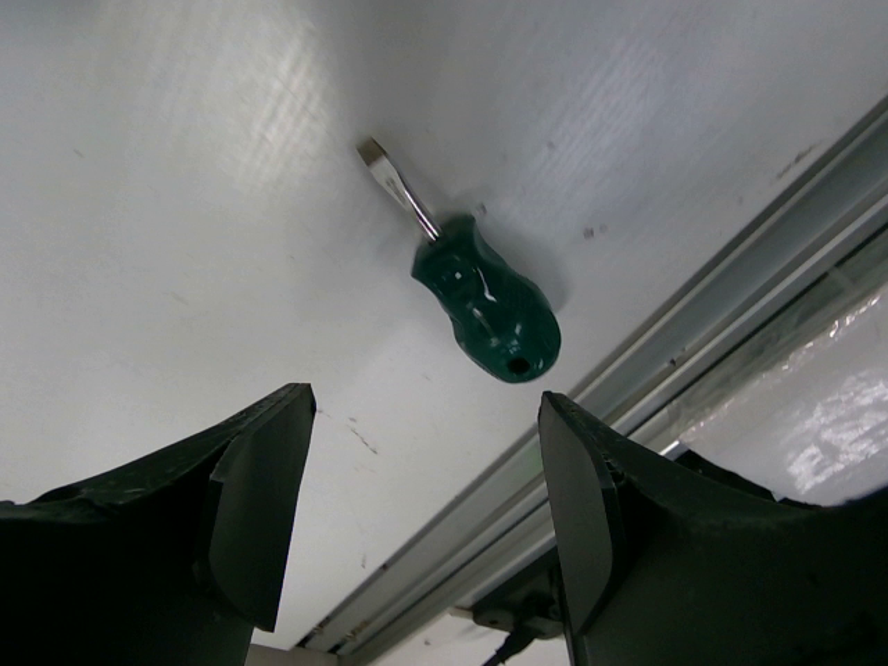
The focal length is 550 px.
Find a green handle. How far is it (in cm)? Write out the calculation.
Location: (507, 332)
Edges: (430, 243), (547, 369)
Apparent size = √((547 − 430)² + (369 − 243)²) = 172 px
Physical size ≈ 5.7 cm
Distance from the camera = focal length × physical size / apparent size = 550 × 5.7 / 172 = 18.2 cm
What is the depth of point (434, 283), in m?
0.17
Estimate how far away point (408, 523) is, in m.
0.31
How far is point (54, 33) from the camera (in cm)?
14.7
